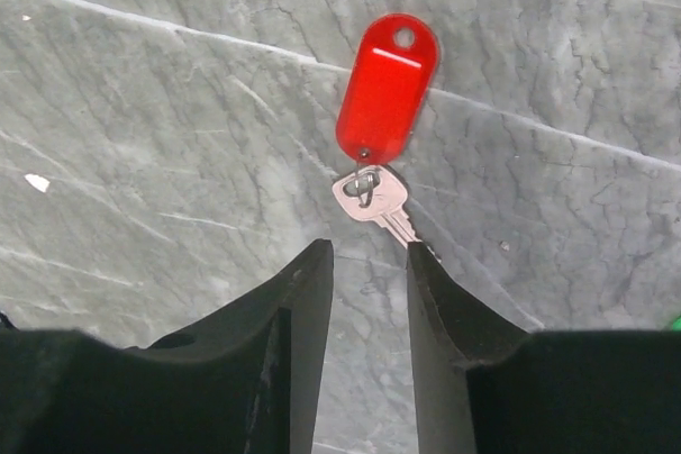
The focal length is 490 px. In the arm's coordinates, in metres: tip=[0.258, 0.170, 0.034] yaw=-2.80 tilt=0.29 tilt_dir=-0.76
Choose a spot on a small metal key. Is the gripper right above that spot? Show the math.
Small metal key: at (374, 181)
Spot straight below the gripper: (379, 201)
Error right in the picture ≈ -0.001 m
Error up in the picture ≈ 0.009 m
Picture right, in the arm's axes = (cos(yaw), sin(yaw)) = (cos(-2.80), sin(-2.80)) = (-0.942, -0.335)
Picture up, in the arm's axes = (-sin(yaw), cos(yaw)) = (0.335, -0.942)
Move = error right × picture right + error up × picture up = -0.001 × (-0.942, -0.335) + 0.009 × (0.335, -0.942) = (0.004, -0.008) m
Target = tip + move = (0.258, 0.170) + (0.004, -0.008) = (0.262, 0.162) m
Length of the move = √(0.004² + (-0.008)²) = 0.009 m
Lined up (within 0.02 m)? 0.009 < 0.02, so yes
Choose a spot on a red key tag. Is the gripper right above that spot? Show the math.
Red key tag: at (398, 52)
Spot straight below the gripper: (379, 201)
Error right in the picture ≈ 0.007 m
Error up in the picture ≈ 0.055 m
Picture right, in the arm's axes = (cos(yaw), sin(yaw)) = (cos(-2.80), sin(-2.80)) = (-0.942, -0.335)
Picture up, in the arm's axes = (-sin(yaw), cos(yaw)) = (0.335, -0.942)
Move = error right × picture right + error up × picture up = 0.007 × (-0.942, -0.335) + 0.055 × (0.335, -0.942) = (0.012, -0.054) m
Target = tip + move = (0.258, 0.170) + (0.012, -0.054) = (0.270, 0.116) m
Length of the move = √(0.012² + (-0.054)²) = 0.055 m
Lined up (within 0.02 m)? 0.055 ≥ 0.02, so no
